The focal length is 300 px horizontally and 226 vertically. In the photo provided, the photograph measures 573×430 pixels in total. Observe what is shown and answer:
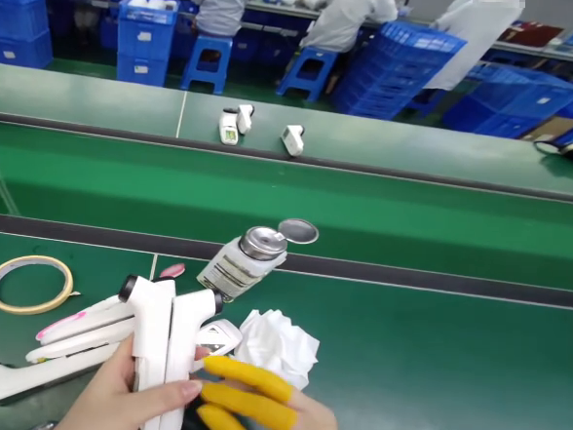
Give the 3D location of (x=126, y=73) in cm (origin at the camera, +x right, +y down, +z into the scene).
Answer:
(-124.1, -155.1, 234.6)

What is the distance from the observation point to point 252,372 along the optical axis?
20.3 cm

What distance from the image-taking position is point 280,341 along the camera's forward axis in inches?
12.35

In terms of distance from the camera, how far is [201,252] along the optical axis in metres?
0.37

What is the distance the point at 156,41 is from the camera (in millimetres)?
2199

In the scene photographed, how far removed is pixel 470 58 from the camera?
334.5cm

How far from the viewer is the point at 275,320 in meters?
0.35

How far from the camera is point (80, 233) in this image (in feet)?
1.07

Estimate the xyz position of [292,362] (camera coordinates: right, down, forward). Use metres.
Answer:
(0.008, 0.198, 0.320)

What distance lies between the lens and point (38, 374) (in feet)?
0.59

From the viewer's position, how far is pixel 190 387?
18.1 cm
